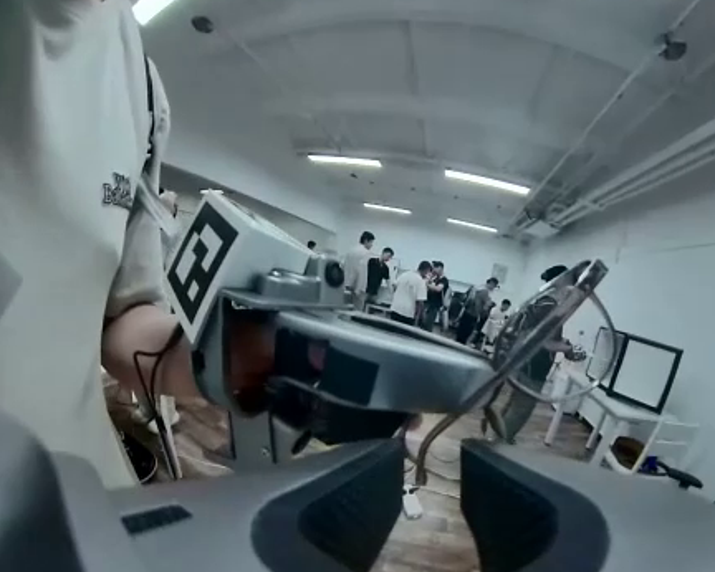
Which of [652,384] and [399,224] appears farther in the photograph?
[399,224]

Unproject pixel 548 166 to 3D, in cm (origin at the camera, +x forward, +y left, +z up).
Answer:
(303.5, -284.9, 203.1)

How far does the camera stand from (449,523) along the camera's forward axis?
0.952m

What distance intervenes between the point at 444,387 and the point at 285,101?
5009 mm

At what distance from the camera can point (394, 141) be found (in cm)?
430.9

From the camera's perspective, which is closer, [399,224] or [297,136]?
[297,136]

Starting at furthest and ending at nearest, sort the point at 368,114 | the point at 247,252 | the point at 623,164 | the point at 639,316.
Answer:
1. the point at 368,114
2. the point at 623,164
3. the point at 639,316
4. the point at 247,252

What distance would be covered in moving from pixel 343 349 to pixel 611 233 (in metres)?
3.938

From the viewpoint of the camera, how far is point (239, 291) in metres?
0.132

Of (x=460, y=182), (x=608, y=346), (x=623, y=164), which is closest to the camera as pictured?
(x=608, y=346)

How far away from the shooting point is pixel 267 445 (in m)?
0.137

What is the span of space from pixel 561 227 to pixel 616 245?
6.028 ft

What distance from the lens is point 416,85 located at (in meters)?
2.768

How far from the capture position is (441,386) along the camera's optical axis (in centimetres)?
10.3

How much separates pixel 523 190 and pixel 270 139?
15.195 ft

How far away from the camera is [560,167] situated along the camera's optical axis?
9.261 feet

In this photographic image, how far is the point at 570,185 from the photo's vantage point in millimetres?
2838

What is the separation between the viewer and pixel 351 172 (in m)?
5.929

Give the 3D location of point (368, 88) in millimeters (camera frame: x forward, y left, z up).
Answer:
(3117, 4, 2750)

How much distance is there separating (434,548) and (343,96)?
4.925m

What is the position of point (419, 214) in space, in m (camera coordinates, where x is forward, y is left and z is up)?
(5.754, -1.407, 1.737)

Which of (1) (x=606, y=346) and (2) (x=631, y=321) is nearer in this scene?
(1) (x=606, y=346)

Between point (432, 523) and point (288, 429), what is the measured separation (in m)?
1.513
